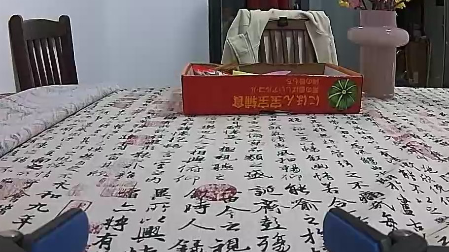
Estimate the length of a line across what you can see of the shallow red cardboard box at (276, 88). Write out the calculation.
Real size: about 32.3 cm
Edges: (182, 89), (361, 88)
Apparent size = sqrt((361 - 182)^2 + (89 - 88)^2) = 179 px
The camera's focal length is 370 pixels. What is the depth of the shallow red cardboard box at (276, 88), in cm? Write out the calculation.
Distance = focal length * real size / apparent size = 370 * 32.3 / 179 = 66.8 cm
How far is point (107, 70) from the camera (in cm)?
202.5
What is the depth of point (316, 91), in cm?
63.0
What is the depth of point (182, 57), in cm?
217.0
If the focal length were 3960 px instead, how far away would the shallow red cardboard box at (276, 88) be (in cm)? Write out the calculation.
Distance = focal length * real size / apparent size = 3960 * 32.3 / 179 = 714.6 cm
